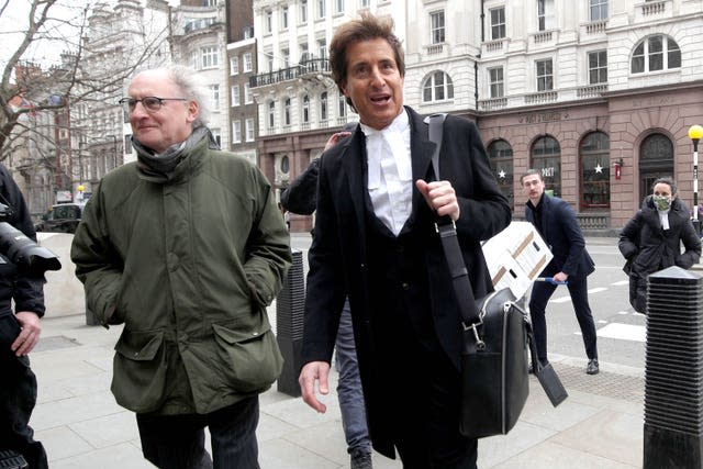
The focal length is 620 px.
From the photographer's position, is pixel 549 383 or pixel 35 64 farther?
pixel 35 64

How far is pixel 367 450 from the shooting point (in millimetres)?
3850

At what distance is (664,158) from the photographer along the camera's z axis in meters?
28.4

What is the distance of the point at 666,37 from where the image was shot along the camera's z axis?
28.2m

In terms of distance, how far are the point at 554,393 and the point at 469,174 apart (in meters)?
0.89

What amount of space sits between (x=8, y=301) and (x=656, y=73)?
30.4 metres

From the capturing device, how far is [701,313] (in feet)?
11.7

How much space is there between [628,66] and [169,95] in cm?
3044

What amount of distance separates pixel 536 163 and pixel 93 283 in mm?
32621

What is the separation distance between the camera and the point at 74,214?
32688mm

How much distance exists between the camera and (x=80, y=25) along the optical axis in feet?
39.1

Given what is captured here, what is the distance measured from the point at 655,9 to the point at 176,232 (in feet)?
103

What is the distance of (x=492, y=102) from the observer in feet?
113

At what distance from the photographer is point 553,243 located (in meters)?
6.48

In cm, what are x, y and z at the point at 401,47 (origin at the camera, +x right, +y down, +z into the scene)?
(19, -71, 236)

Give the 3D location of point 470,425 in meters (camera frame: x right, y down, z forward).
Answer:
(0.39, 0.62, 2.02)

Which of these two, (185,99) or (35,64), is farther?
(35,64)

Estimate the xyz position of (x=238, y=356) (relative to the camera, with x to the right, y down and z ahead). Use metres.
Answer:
(-0.45, 0.48, 2.48)

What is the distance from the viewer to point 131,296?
2.53m

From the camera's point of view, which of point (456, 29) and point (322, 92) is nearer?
point (456, 29)

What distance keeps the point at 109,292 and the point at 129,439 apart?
2453 mm

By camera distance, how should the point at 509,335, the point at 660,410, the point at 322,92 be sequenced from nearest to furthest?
the point at 509,335 → the point at 660,410 → the point at 322,92

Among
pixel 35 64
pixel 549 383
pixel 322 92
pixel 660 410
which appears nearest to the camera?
pixel 549 383
